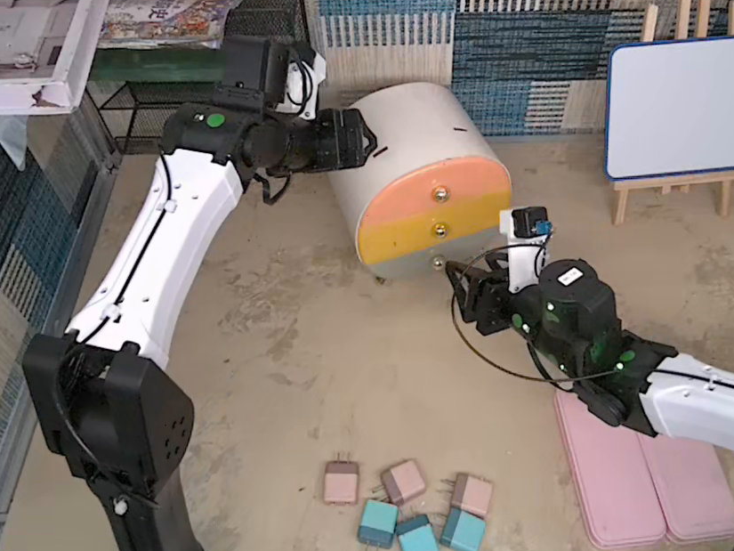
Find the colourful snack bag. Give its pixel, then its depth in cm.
(138, 15), 85.7 cm
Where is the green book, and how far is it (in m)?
(138, 65), 0.973 m
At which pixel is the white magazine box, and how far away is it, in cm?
(24, 26), 77.2 cm
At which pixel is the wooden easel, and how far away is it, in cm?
(624, 189), 107.8 cm
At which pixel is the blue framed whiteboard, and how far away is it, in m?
(674, 106), 1.030 m
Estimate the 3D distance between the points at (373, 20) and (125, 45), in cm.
39.9
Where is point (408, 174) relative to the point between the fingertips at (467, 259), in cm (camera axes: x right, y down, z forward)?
-7.3, -10.6, 1.7
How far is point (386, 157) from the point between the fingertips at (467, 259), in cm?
17.2
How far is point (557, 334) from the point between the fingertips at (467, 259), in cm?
20.0
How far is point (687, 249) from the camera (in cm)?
108.9
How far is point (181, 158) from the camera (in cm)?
56.6
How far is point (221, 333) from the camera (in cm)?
100.0
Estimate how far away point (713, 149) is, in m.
1.071
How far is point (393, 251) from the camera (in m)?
0.940
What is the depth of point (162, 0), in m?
0.901
